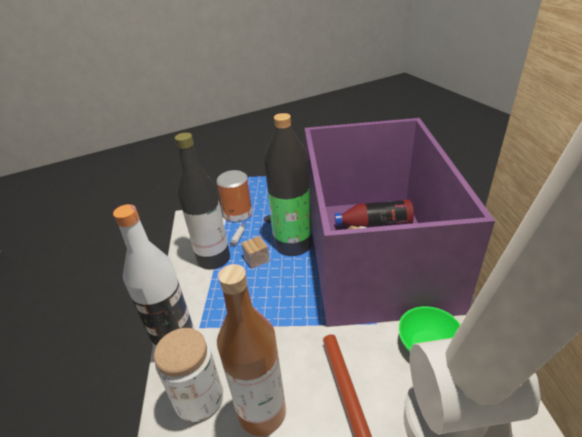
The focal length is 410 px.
<question>Less than 10 inches from the camera: is that where the bottle at pixel (249, 357) is? (yes/no)</question>
<answer>No</answer>
<question>Which one is closer to the lens, the can at pixel (235, 195) or the jar at pixel (188, 373), in this image?</question>
<answer>The jar</answer>
<question>I want to know how far point (43, 387) is from the camera. Give it in inches.</question>
<answer>About 63.4 inches</answer>
<question>distance from camera to point (389, 141)? Give it in inches.</question>
<answer>About 37.1 inches</answer>
<question>distance from camera to point (481, 312)? Give it in inches.</question>
<answer>About 15.3 inches</answer>
<question>Tell me the distance between the can at pixel (235, 195) and the jar at pixel (188, 373). Give it in inches.</question>
<answer>About 19.4 inches</answer>
<question>Identify the one closer to the camera: point (440, 153) or point (258, 414).</question>
<answer>Point (258, 414)</answer>
<question>Straight-line distance, the bottle at pixel (249, 357) to point (43, 387)? Give it in inches.</question>
<answer>About 60.4 inches</answer>
